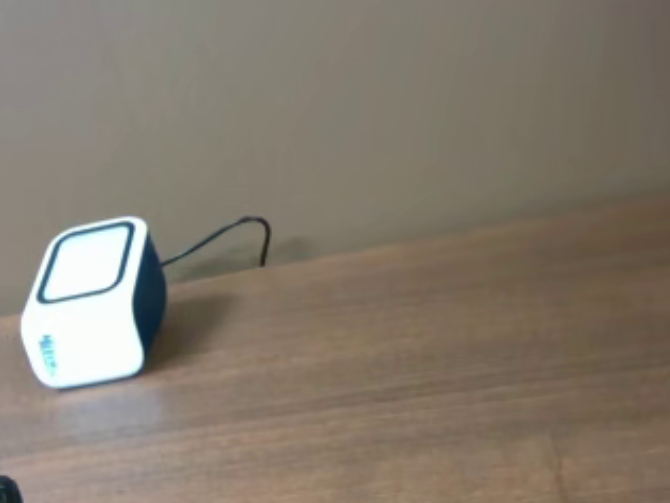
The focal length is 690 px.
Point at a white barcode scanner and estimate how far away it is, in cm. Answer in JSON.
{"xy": [98, 296], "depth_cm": 50.8}
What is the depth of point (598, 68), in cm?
58.1
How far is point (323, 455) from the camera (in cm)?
39.4
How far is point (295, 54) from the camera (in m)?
0.58
